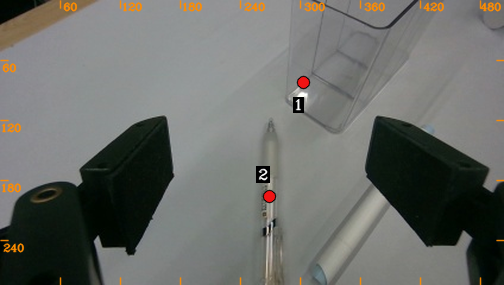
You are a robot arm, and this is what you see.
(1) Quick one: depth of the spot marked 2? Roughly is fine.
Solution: 19 centimeters.
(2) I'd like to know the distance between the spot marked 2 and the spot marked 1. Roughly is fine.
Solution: 9 centimeters.
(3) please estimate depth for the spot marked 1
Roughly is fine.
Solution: 20 centimeters.
